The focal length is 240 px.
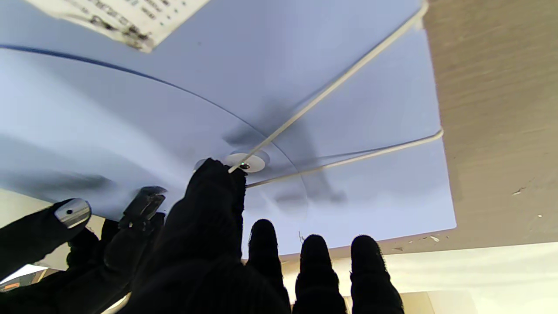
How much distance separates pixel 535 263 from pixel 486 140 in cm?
32.5

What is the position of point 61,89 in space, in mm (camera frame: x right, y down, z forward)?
(-89, -31, 100)

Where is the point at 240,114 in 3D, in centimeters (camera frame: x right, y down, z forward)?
(-1.3, -2.1, 10.7)

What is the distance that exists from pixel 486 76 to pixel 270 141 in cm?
10.3

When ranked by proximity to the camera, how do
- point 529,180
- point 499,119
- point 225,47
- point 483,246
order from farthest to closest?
point 483,246, point 529,180, point 499,119, point 225,47

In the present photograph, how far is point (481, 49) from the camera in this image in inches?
3.75

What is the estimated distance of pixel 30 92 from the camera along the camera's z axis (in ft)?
0.336

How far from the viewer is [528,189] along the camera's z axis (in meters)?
0.195

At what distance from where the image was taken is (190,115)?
0.359 ft

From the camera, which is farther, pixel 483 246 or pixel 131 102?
pixel 483 246

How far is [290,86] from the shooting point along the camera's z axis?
96mm

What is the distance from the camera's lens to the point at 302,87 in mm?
97

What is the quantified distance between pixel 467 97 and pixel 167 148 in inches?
6.21

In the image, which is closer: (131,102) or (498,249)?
(131,102)

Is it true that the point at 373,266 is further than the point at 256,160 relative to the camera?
No

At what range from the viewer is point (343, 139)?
0.116 meters

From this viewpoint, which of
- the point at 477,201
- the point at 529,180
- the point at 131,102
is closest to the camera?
the point at 131,102

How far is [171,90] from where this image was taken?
9.8cm

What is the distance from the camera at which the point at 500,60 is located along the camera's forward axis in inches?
3.90

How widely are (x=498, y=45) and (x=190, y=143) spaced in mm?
143

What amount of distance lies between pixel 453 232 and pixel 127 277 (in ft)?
1.144

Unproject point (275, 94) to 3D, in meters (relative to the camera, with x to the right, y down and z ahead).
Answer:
(0.002, -0.028, 0.099)

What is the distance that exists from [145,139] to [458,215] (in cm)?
29.8
